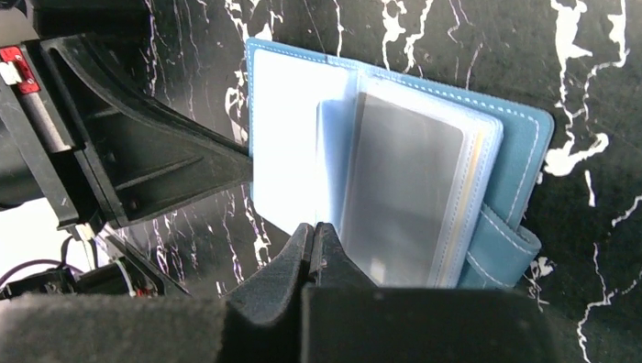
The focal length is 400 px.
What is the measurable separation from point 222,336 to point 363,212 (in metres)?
0.151

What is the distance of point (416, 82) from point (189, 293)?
35.6 cm

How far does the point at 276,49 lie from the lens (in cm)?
20.6

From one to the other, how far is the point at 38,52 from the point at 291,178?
12.8cm

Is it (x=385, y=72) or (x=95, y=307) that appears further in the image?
(x=385, y=72)

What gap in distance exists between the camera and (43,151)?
190 millimetres

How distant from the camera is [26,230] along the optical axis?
74.4 cm

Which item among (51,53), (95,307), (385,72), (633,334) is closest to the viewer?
(95,307)

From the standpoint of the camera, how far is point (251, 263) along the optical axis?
30.0cm

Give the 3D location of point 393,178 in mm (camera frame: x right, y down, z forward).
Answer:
(31, -1, 170)

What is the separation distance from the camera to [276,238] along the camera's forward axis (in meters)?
0.266

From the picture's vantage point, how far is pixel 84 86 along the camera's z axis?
19.8 cm

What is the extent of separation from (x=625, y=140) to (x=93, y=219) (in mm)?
231

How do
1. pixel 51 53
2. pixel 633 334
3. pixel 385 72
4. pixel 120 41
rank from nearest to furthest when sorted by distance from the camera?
1. pixel 633 334
2. pixel 385 72
3. pixel 51 53
4. pixel 120 41

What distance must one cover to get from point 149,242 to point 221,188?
28.6 centimetres

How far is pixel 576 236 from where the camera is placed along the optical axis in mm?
128

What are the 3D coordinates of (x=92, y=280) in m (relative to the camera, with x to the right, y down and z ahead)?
(-0.295, 0.129, 0.520)

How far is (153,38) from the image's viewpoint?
12.76 inches

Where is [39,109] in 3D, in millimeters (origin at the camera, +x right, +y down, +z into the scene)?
(-130, -33, 187)

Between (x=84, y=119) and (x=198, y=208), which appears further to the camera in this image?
(x=198, y=208)

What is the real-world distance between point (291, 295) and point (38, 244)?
86.4 centimetres

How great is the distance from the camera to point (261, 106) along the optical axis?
207mm

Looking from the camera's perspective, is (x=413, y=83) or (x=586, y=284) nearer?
(x=586, y=284)
